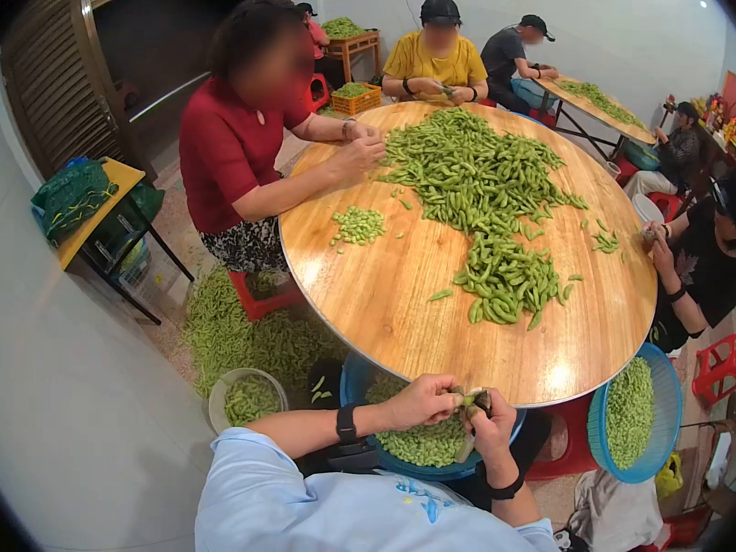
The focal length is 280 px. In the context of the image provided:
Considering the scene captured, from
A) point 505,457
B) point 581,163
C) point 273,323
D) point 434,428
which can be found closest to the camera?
point 505,457

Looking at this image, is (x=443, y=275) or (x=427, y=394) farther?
(x=443, y=275)

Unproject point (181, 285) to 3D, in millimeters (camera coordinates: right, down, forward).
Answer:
(-1152, 70, 1468)

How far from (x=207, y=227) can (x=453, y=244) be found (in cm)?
74.6

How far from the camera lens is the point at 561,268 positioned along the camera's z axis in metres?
0.53

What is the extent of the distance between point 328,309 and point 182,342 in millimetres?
1260

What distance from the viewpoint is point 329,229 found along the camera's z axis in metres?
0.62

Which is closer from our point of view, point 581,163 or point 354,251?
point 354,251

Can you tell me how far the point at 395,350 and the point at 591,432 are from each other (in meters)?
0.59

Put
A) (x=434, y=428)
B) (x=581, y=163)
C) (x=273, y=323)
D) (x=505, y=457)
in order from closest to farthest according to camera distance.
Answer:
(x=505, y=457) < (x=434, y=428) < (x=581, y=163) < (x=273, y=323)

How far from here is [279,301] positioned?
1.32 m

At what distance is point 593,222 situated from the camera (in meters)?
0.60

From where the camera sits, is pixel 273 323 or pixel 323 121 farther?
pixel 273 323

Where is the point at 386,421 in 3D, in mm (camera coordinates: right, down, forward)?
(24, 192, 337)

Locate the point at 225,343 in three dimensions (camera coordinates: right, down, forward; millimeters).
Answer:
(-691, 332, 1225)

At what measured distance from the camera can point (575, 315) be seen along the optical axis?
1.517 feet

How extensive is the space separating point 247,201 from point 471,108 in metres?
0.98

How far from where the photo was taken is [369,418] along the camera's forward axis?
347mm

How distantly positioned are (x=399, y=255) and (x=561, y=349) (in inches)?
14.89

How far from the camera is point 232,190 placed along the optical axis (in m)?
0.64

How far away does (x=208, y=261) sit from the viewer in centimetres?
157.9

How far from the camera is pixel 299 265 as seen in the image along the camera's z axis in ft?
1.87

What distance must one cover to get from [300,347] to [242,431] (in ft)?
2.74
